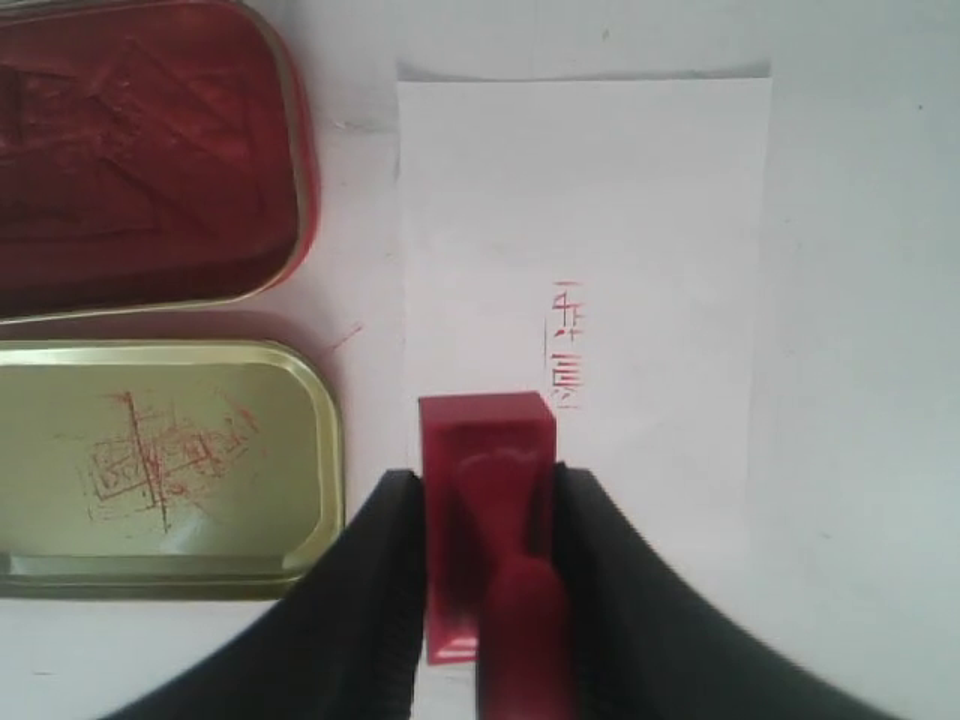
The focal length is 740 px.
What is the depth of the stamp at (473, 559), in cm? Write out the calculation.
Real size ≈ 1.8 cm
Edge pixels: (428, 563), (551, 554)
Size in pixels = sqrt((551 - 428)^2 + (563 - 554)^2) = 123 px
Depth = focal length * real size / size in pixels = 740 * 1.8 / 123 = 10.8 cm
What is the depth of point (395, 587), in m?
0.087
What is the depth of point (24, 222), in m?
0.212
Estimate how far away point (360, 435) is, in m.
0.234
